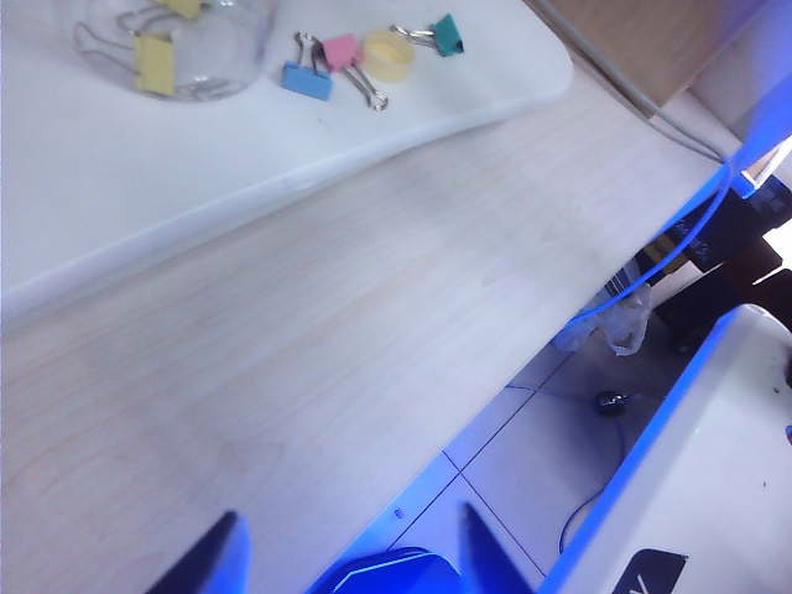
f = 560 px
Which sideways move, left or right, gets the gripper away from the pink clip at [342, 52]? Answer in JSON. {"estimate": "right"}
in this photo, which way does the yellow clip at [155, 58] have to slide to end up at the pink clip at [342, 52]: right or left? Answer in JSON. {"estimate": "right"}
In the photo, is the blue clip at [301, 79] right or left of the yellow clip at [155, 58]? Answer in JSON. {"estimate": "right"}
